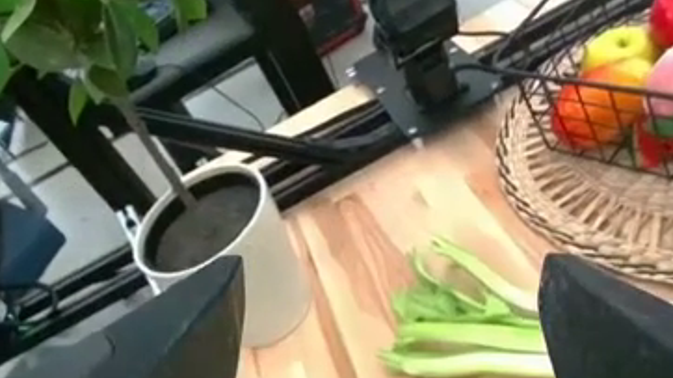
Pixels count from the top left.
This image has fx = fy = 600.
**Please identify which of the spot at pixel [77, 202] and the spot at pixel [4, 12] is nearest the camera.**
The nearer one is the spot at pixel [4, 12].

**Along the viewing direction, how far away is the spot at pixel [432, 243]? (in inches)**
I'd say 21.9 in.

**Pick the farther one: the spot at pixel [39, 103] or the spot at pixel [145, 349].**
It would be the spot at pixel [39, 103].

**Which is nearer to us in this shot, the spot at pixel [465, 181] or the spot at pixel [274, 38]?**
The spot at pixel [465, 181] is in front.

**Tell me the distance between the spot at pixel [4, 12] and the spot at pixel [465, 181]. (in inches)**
~17.8 in

